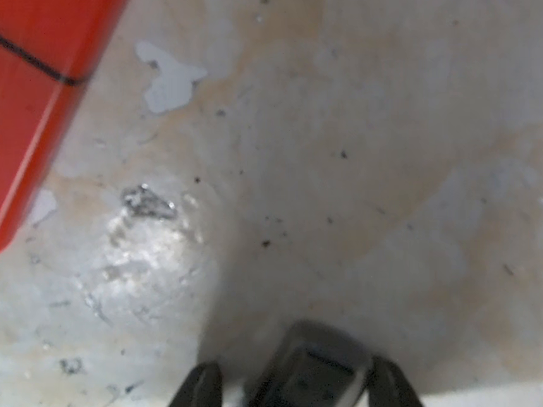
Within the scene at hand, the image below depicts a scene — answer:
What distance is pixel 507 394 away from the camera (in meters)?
0.10

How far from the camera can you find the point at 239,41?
6.7 centimetres

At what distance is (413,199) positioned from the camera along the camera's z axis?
0.08m

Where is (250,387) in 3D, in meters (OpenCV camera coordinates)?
(-0.004, 0.036, 0.097)

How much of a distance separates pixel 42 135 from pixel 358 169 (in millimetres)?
53

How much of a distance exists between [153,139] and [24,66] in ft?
0.07

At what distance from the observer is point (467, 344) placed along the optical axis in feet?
0.30

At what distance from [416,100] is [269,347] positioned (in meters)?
0.06

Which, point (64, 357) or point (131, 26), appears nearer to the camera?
point (131, 26)

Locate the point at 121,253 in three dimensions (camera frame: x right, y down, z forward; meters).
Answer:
(-0.029, 0.009, 0.084)

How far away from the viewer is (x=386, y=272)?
0.277ft

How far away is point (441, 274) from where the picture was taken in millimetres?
84

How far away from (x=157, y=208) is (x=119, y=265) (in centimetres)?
1.4

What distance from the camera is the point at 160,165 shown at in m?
0.08

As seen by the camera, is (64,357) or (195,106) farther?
(64,357)

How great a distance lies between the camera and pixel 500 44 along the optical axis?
0.217 feet

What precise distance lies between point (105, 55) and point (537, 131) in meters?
0.07

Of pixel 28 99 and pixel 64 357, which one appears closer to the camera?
pixel 28 99

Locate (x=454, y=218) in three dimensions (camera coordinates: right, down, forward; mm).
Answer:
(34, 2, 79)

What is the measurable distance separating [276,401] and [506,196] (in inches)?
2.29

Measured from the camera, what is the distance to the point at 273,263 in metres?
0.08
